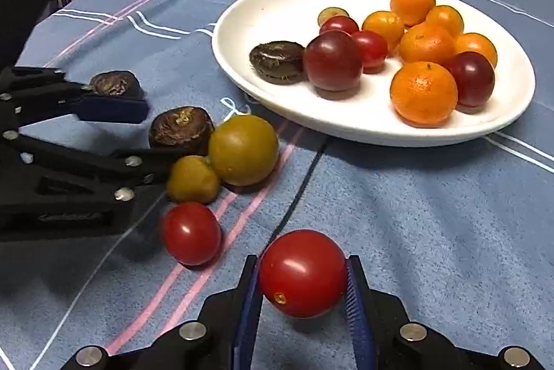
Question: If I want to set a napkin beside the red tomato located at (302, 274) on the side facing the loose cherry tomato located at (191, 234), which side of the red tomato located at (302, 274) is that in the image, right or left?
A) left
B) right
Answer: A) left

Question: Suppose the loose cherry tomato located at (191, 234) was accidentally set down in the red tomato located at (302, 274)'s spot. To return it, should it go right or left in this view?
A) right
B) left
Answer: B) left

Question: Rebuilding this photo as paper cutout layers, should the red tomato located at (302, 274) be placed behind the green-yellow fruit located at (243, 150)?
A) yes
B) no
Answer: B) no

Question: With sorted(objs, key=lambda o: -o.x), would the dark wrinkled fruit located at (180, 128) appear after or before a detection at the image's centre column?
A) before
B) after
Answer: B) after

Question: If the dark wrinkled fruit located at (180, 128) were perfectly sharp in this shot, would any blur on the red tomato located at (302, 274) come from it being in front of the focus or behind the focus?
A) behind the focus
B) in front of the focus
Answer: B) in front of the focus

